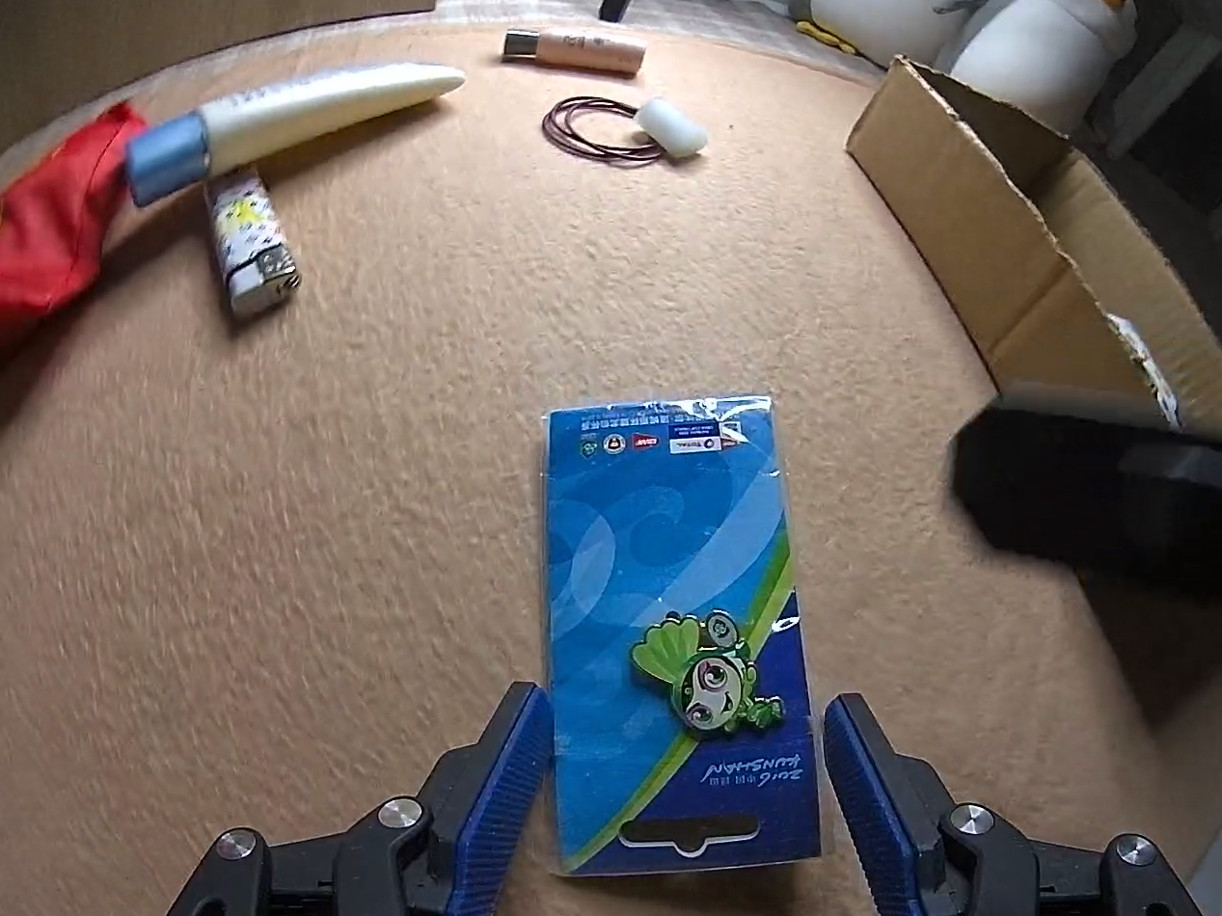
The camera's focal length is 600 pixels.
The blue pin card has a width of 5.4 cm.
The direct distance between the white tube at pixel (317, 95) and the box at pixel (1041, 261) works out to 27.5 cm.
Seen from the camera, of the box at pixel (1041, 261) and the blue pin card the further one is the box.
